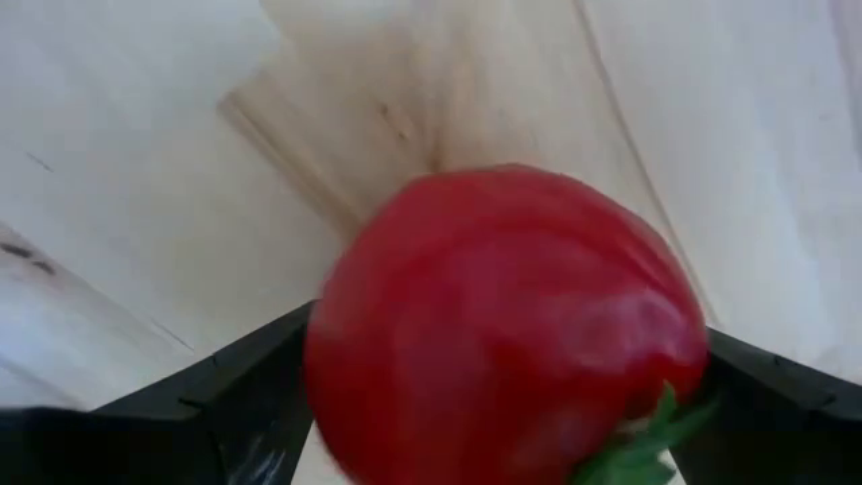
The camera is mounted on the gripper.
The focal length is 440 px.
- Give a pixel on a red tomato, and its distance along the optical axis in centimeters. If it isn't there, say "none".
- (501, 328), 6.5 cm
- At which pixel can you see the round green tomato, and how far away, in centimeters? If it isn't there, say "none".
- none
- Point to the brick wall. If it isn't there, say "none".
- none
